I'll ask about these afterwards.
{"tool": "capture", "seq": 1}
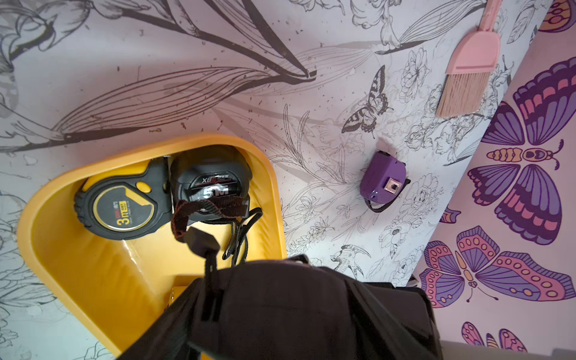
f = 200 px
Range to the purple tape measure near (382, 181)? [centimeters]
The purple tape measure near (382, 181) has a depth from the camera of 29.2cm.
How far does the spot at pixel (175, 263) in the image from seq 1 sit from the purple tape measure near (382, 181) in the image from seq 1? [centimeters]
The purple tape measure near (382, 181) in the image from seq 1 and the spot at pixel (175, 263) in the image from seq 1 are 28.7cm apart.
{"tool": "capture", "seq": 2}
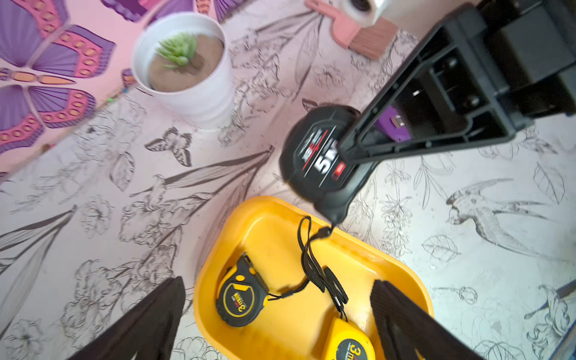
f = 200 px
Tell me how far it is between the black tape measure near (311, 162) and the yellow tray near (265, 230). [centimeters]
The distance of the black tape measure near (311, 162) from the yellow tray near (265, 230) is about 19.3cm.
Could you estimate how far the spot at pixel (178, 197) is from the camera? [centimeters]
In this image, the depth of the spot at pixel (178, 197) is roughly 32.9cm.
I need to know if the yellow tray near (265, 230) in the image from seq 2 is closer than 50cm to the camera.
Yep.
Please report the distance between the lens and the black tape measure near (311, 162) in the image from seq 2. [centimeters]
The black tape measure near (311, 162) in the image from seq 2 sits 13.8cm from the camera.
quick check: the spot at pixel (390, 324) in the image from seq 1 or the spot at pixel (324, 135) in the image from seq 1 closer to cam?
In the depth comparison of the spot at pixel (390, 324) in the image from seq 1 and the spot at pixel (324, 135) in the image from seq 1, the closer one is the spot at pixel (390, 324) in the image from seq 1.
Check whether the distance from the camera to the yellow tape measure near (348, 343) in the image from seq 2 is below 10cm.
Nope.
